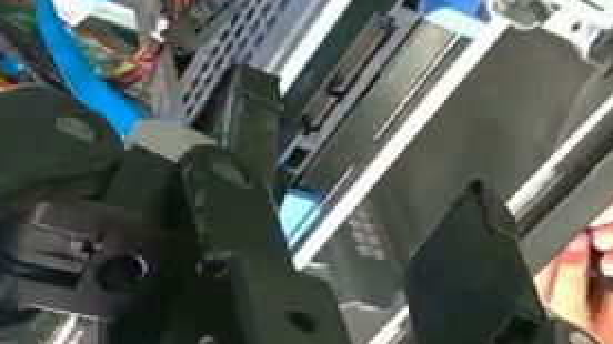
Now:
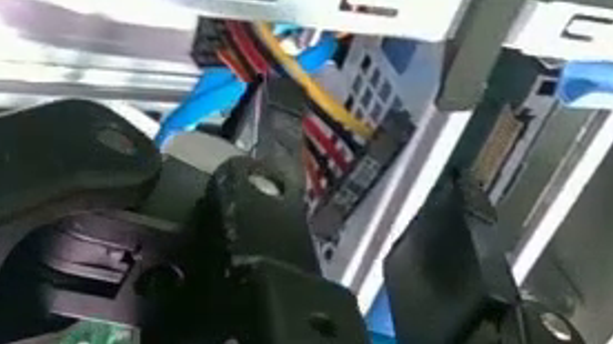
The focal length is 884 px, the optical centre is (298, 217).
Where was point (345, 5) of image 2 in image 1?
out of view
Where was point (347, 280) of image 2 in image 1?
hidden
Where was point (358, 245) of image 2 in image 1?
hidden
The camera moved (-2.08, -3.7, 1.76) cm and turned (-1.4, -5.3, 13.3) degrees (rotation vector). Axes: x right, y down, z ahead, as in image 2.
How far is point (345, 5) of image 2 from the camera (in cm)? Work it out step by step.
Same point in image 1: out of view, so can't triangulate
Depth by eye ≈ 14.2 cm
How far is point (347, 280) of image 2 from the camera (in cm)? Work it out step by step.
Same point in image 1: hidden, so can't triangulate
Depth by eye ≈ 24.5 cm
